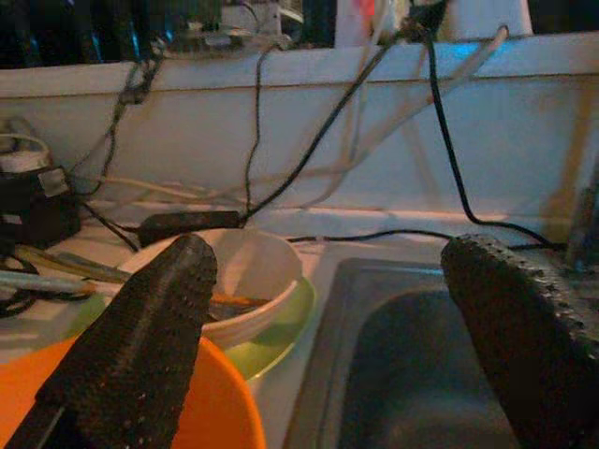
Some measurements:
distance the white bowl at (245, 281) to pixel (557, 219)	351 mm
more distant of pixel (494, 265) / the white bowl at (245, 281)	the white bowl at (245, 281)
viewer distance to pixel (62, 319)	381 mm
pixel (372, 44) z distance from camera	387 mm
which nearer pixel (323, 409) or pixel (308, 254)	pixel (323, 409)
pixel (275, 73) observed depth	427 mm
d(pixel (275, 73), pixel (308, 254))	216 mm
